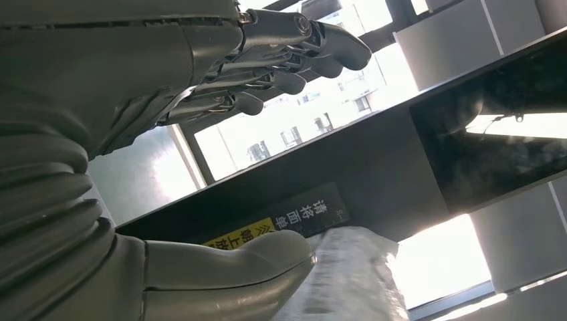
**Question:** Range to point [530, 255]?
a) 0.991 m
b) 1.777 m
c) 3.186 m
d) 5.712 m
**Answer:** b)

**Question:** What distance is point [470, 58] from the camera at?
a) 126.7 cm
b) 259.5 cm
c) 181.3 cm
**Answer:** c)

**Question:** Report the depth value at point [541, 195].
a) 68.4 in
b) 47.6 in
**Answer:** a)

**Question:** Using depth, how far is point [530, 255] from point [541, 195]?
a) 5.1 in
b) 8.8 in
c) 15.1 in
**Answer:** c)

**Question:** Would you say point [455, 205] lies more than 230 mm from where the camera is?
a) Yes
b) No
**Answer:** a)

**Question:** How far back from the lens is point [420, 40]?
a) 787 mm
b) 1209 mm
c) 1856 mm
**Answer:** c)

